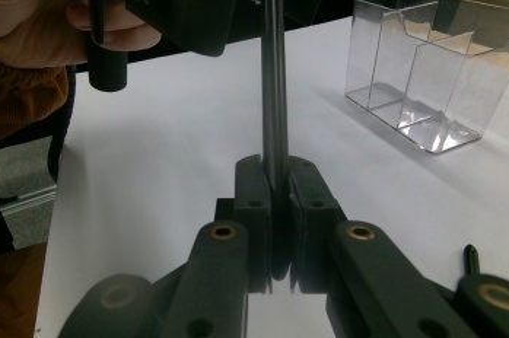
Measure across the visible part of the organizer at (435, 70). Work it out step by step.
Actual span ~ 13.1 cm
Edges: (348, 56), (504, 87)
Apparent span = sqrt((504 - 348)**2 + (87 - 56)**2) = 159 px
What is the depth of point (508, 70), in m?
0.231
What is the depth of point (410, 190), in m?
0.235
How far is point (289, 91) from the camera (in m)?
0.374
